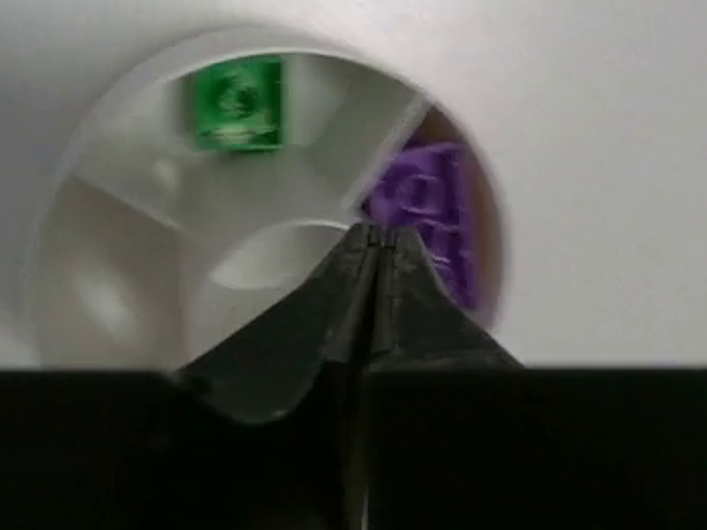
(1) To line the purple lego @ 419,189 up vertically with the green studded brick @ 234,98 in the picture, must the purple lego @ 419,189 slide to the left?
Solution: yes
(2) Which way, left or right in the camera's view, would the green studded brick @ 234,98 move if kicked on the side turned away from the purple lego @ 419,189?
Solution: right
